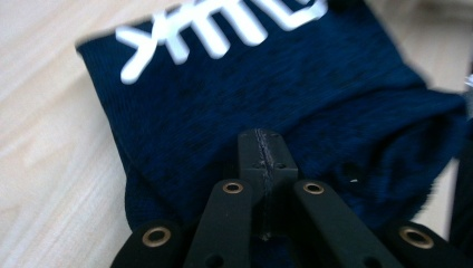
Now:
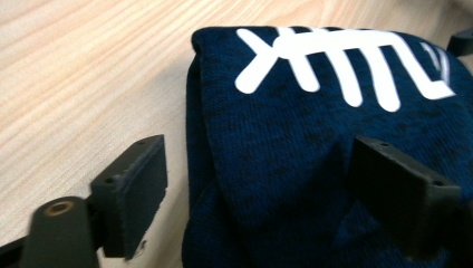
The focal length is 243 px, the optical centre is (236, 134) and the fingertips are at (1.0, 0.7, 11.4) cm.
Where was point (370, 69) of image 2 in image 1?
[234, 20]
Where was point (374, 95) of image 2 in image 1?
[238, 39]
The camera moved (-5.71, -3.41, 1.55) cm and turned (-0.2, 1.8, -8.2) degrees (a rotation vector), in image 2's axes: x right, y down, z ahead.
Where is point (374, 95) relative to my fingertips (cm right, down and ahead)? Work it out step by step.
Same point in image 1: (238, 39)
Lens distortion: small
With the camera's turn undone = (238, 39) rotated by (0.2, -1.8, 8.2) degrees = (244, 39)
Shift in x = 244 − 374 = -130 px
Pixels from centre = 244 − 236 = 8 px
Depth = (focal length × move right − pixels from centre × move ahead) ÷ shift = (243 × (-5.71) − 8 × 1.55) ÷ (-130) = (-1387.53 − 12.4) ÷ (-130) = -1399.93 ÷ (-130) = 10.8 cm
Right of the camera = (x − centre x) × depth ÷ focal length = (374 − 236) × 10.8 ÷ 243 = 6.1 cm
Down from the camera = (y − centre y) × depth ÷ focal length = (95 − 134) × 10.8 ÷ 243 = -1.7 cm
Offset = (right, down, depth) − fingertips = (6.1, -1.7, 10.8) − (1.0, 0.7, 11.4) = (5.1, -2.4, -0.6) cm
Would the fingertips close on that exact spot? no
